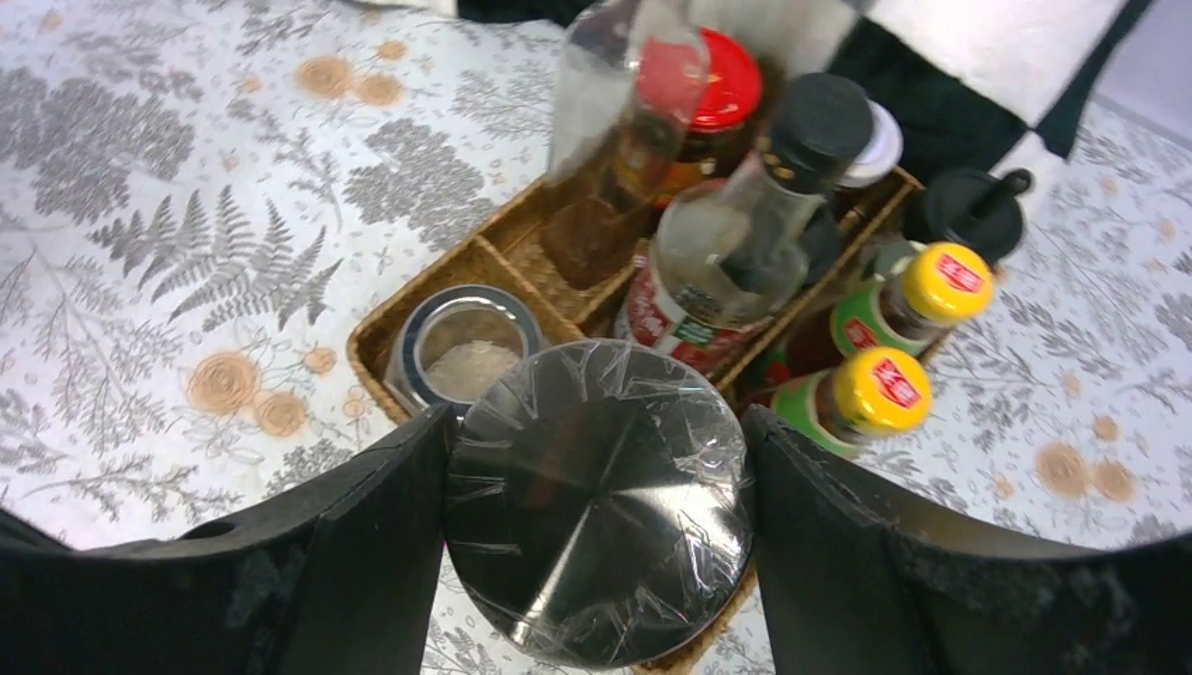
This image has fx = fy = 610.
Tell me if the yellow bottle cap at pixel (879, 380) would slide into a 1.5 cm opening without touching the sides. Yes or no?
no
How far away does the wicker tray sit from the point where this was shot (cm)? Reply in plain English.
Somewhere near 35.8 cm.
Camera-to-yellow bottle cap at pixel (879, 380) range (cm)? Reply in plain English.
21.9 cm or so.
